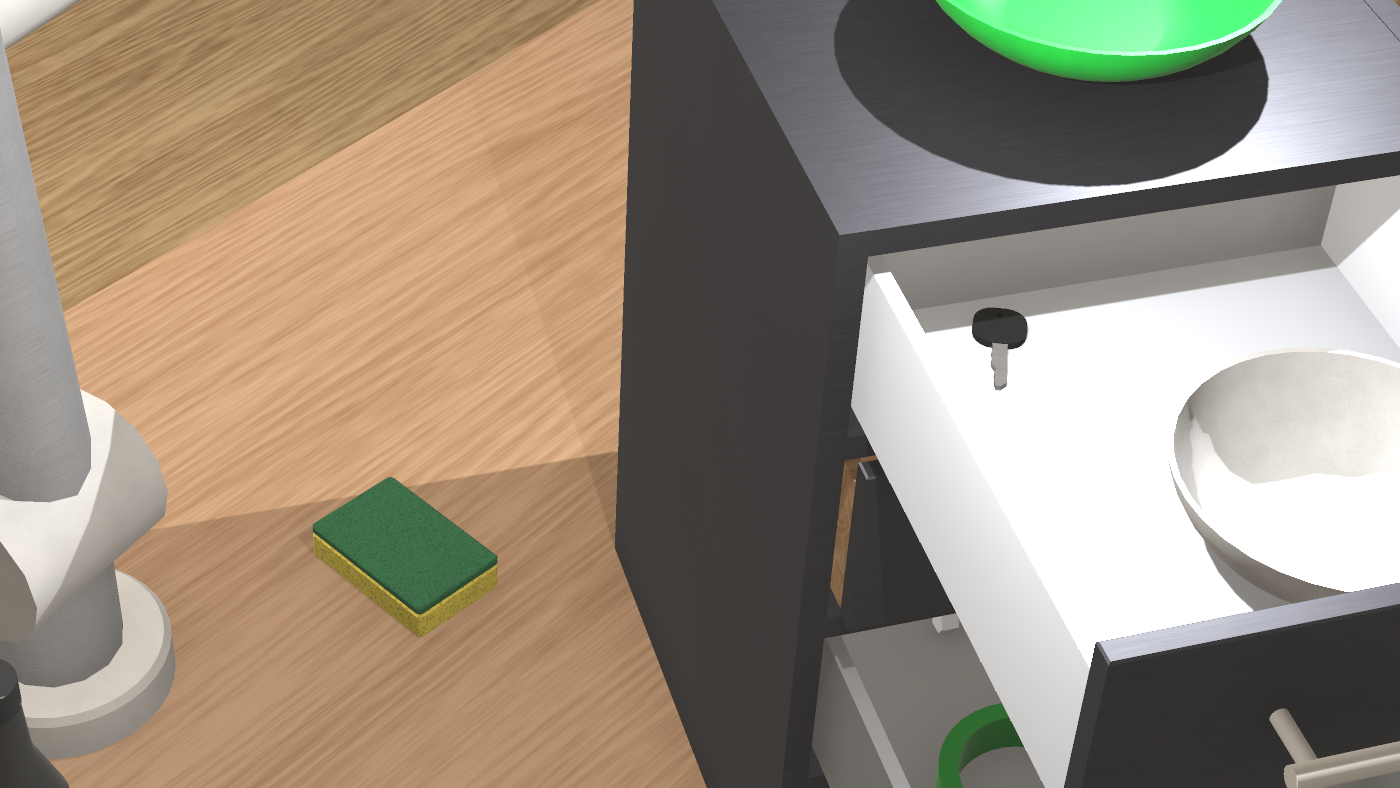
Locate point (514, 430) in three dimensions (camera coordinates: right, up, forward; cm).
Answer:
(-12.4, -2.4, 170.8)

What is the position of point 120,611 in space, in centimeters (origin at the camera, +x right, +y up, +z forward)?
(-34.2, -12.8, 150.3)

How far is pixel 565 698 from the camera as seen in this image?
60.31 inches

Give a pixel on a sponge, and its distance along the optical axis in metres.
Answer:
(405, 556), 1.577 metres

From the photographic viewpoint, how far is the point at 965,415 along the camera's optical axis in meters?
1.050

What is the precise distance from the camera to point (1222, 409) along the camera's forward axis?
1.137 meters

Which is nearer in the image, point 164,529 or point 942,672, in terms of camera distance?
point 942,672

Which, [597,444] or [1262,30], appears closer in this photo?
[1262,30]

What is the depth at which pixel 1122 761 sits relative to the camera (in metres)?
0.966

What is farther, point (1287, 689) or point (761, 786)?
point (761, 786)

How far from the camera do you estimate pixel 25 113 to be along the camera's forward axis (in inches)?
137.16

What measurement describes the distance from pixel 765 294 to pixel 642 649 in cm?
42.1

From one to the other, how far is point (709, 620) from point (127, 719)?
35.1cm

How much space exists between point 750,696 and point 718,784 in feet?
0.401

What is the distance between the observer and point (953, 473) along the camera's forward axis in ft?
3.472

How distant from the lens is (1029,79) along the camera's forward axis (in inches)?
46.22

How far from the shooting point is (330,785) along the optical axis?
1.473 metres

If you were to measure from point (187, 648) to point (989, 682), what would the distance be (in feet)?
1.638
